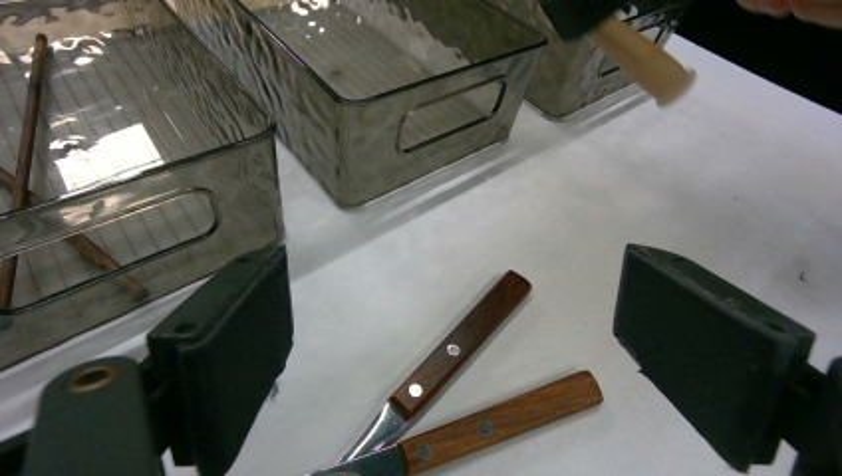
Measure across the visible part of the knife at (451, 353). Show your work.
Actual size ≈ 11.7 cm
Opposite edges: (364, 452), (520, 276)
Size in pixels = √((520 - 364)² + (452 - 276)²) = 235 px
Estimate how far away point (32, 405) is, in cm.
17.1
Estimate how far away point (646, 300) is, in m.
0.08
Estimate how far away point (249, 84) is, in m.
0.29
